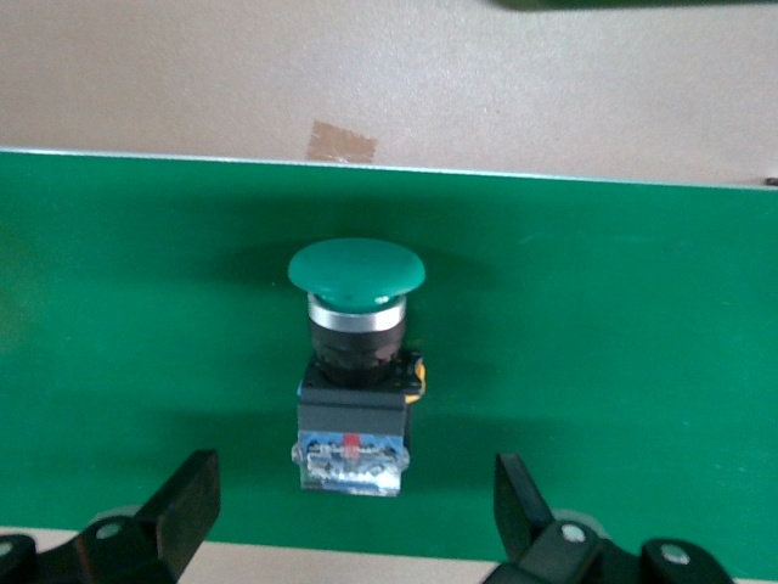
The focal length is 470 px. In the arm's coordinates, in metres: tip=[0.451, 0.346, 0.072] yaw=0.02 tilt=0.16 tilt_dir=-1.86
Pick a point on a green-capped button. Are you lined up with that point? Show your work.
Green-capped button: pixel (354, 364)
Going straight down, the gripper lands at: (361, 465)
Offset right in the picture ~ 0.001 m
Offset up in the picture ~ 0.046 m
Picture right, in the arm's axes = (cos(yaw), sin(yaw)) = (cos(0.02), sin(0.02)) = (1.000, 0.020)
Picture up, in the arm's axes = (-sin(yaw), cos(yaw)) = (-0.020, 1.000)
Move = offset right * picture right + offset up * picture up = 0.001 * (1.000, 0.020) + 0.046 * (-0.020, 1.000) = (0.000, 0.046) m
Goal = tip + move = (0.451, 0.346) + (0.000, 0.046) = (0.451, 0.392) m
Length of the move = sqrt(0.000**2 + 0.046**2) = 0.046 m
Lined up (within 0.02 m)? 0.046 >= 0.02, so no
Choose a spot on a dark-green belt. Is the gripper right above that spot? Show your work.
Dark-green belt: pixel (609, 304)
Going straight down, the gripper lands at: (361, 465)
Offset right in the picture ~ 0.082 m
Offset up in the picture ~ 0.056 m
Picture right, in the arm's axes = (cos(yaw), sin(yaw)) = (cos(0.02), sin(0.02)) = (1.000, 0.020)
Picture up, in the arm's axes = (-sin(yaw), cos(yaw)) = (-0.020, 1.000)
Move = offset right * picture right + offset up * picture up = 0.082 * (1.000, 0.020) + 0.056 * (-0.020, 1.000) = (0.081, 0.058) m
Goal = tip + move = (0.451, 0.346) + (0.081, 0.058) = (0.532, 0.404) m
Length of the move = sqrt(0.081**2 + 0.058**2) = 0.100 m
Lined up (within 0.02 m)? 0.100 >= 0.02, so no
